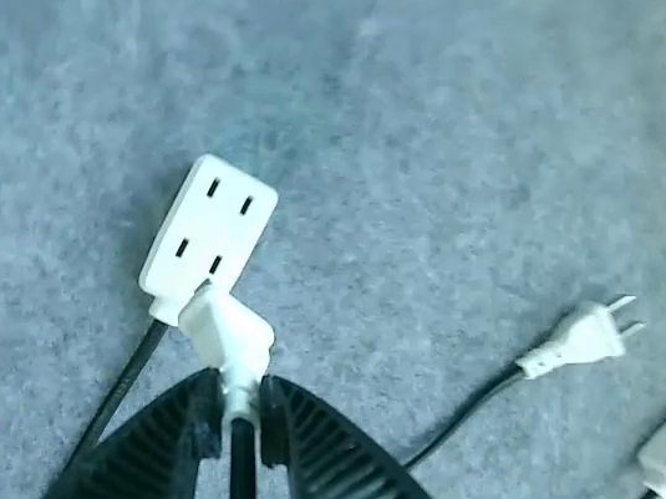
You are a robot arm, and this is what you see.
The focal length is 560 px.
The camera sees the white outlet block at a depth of 0.18 m.
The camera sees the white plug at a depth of 0.14 m.
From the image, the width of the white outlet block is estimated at 0.03 m.
